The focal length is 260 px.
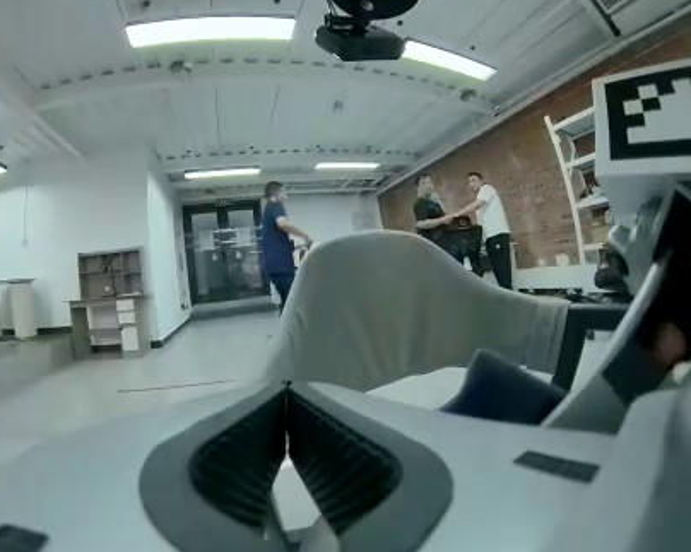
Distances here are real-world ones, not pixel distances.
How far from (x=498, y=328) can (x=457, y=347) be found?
0.251ft

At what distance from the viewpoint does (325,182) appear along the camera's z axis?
470.0 cm

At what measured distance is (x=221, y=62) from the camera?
1.82m

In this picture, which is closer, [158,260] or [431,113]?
[158,260]

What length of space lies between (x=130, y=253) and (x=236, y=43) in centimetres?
267.3

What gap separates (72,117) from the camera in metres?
1.55

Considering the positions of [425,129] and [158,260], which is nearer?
[158,260]

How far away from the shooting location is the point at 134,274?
2439 mm

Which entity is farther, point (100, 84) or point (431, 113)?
point (431, 113)

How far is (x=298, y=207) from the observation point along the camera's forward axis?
460.1 cm

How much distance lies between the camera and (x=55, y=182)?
195.1 cm

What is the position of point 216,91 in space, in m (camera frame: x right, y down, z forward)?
(-1.358, -2.107, 2.217)

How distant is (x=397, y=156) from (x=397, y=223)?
1.34 m

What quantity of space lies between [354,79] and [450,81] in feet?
4.69

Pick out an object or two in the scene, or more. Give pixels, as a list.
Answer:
- cloth [507, 390]

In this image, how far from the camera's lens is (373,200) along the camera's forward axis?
17.048 feet

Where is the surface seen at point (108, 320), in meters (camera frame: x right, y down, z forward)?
(-2.844, 0.624, 2.296)

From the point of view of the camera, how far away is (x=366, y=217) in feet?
16.94
